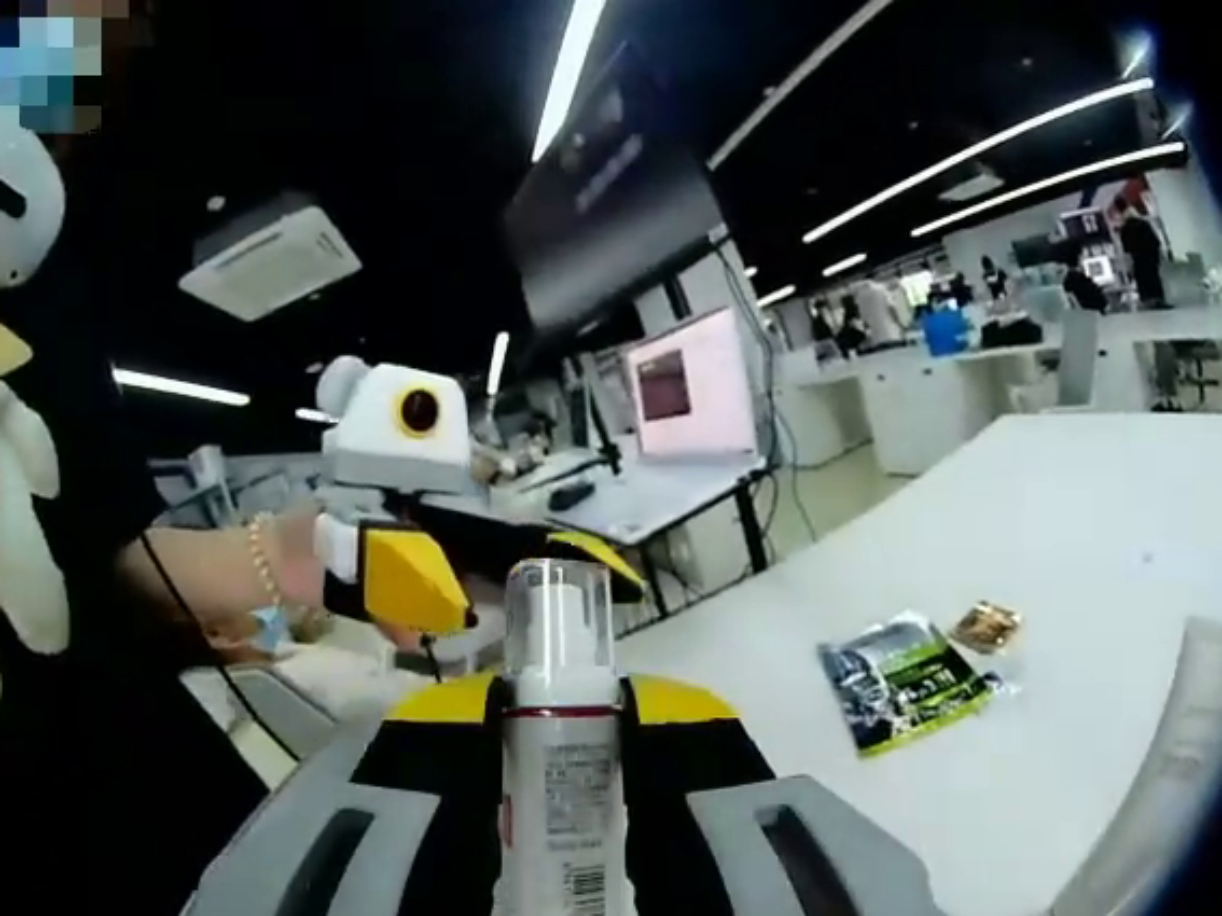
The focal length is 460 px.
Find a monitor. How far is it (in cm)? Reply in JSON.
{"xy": [688, 378], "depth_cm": 74.6}
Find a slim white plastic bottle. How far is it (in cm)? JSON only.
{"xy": [563, 789], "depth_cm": 9.1}
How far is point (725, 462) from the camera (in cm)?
69.2
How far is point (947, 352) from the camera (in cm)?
182.2
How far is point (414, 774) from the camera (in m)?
0.07
